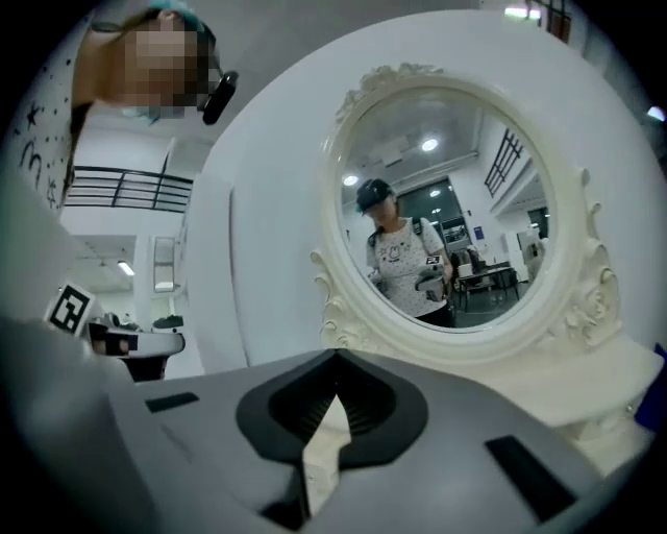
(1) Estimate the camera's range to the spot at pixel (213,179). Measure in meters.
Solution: 0.796
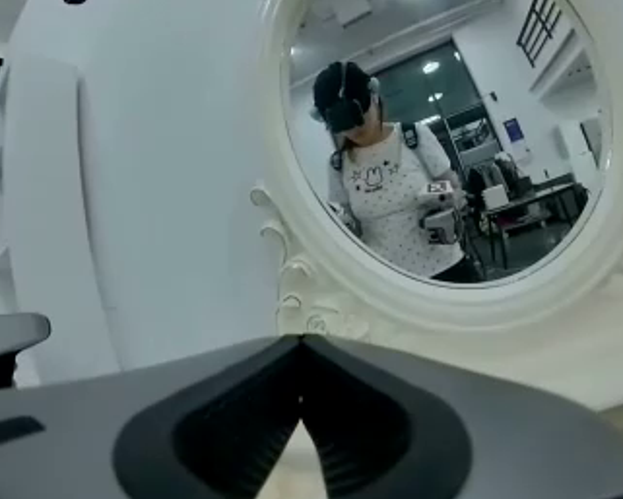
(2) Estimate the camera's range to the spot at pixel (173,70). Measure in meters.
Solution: 0.544
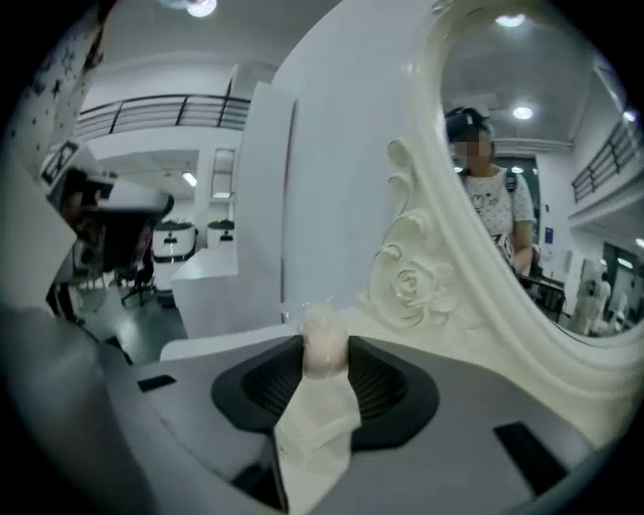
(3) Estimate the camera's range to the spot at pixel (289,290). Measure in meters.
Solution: 0.806
